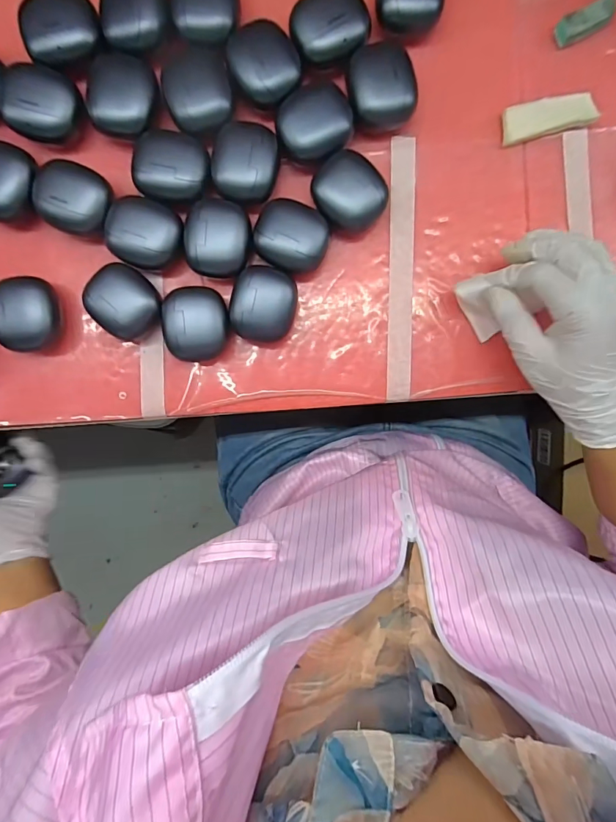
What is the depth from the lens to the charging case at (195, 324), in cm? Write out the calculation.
Opposite edges: (195, 286), (195, 362)
Real size across the line of sight ≈ 6.0 cm
Size in the image = 362 − 286 = 76 px
Focal length ≈ 420 px
Distance from the camera = focal length × real size / size in the image = 420 × 6.0 / 76 = 33.2 cm
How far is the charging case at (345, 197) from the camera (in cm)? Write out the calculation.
Opposite edges: (322, 164), (377, 219)
Real size across the line of sight ≈ 6.0 cm
Size in the image = √((377 − 322)² + (219 − 164)²) = 78 px
Distance from the camera = focal length × real size / size in the image = 420 × 6.0 / 78 = 32.3 cm
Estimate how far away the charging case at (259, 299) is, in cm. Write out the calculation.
Opposite edges: (262, 265), (262, 343)
Real size across the line of sight ≈ 6.1 cm
Size in the image = 343 − 265 = 78 px
Distance from the camera = focal length × real size / size in the image = 420 × 6.1 / 78 = 32.8 cm
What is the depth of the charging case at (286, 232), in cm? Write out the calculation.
Opposite edges: (252, 236), (329, 236)
Real size across the line of sight ≈ 5.9 cm
Size in the image = 329 − 252 = 77 px
Distance from the camera = focal length × real size / size in the image = 420 × 5.9 / 77 = 32.2 cm
